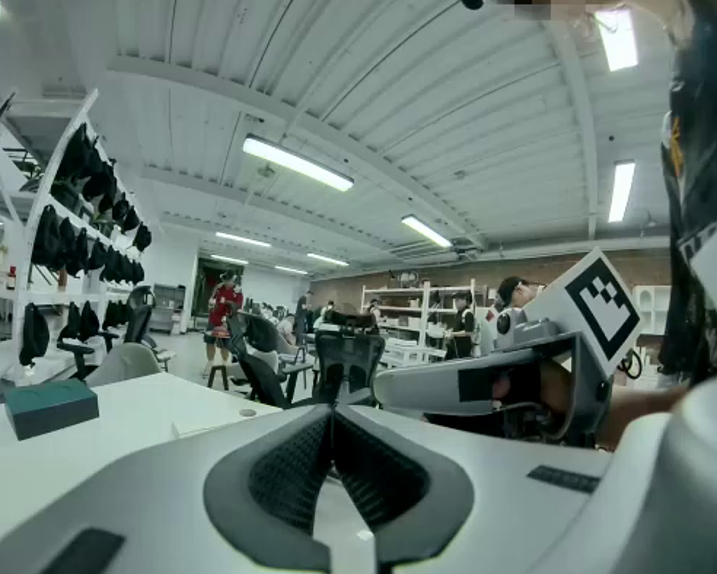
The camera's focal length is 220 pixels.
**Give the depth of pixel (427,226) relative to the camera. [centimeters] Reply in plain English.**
The distance between the lens and pixel (427,226) is 326.2 centimeters.

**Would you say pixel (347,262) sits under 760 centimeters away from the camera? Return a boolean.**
True

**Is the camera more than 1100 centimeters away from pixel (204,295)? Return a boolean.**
False

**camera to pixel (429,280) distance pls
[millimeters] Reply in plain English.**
The z-distance from the camera to pixel (429,280) is 4949 millimeters.

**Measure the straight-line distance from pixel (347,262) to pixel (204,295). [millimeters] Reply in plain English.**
In the real scene, pixel (347,262) and pixel (204,295) are separated by 3414 millimeters, point to point.

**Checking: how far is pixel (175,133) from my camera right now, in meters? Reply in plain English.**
Measured from the camera, pixel (175,133) is 1.762 meters away.

